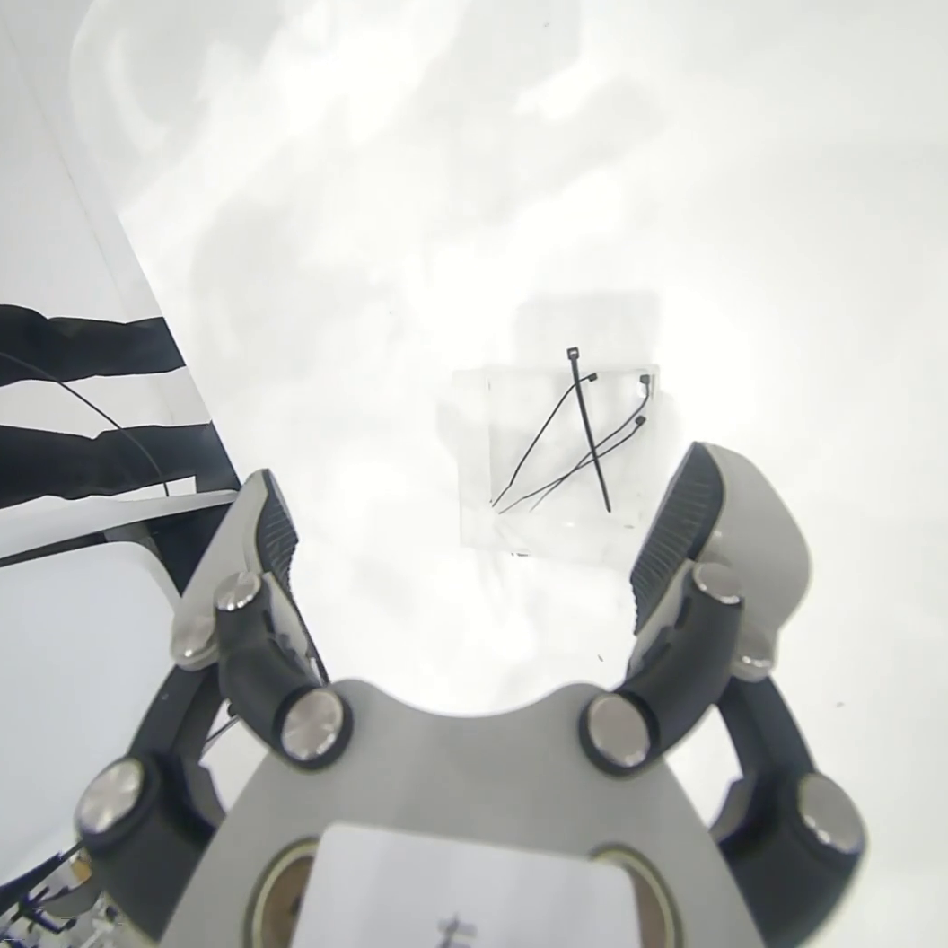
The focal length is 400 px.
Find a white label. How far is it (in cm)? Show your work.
Position in the image: (381, 887)
Endpoints: (308, 886), (631, 886)
Apparent span = 631 - 308 = 323 px
Real span ~ 3.4 cm
Distance from the camera = focal length * real span / apparent span = 400 * 3.4 / 323 = 4.2 cm
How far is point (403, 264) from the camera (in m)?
0.235
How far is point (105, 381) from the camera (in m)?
1.448
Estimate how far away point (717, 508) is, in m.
0.085
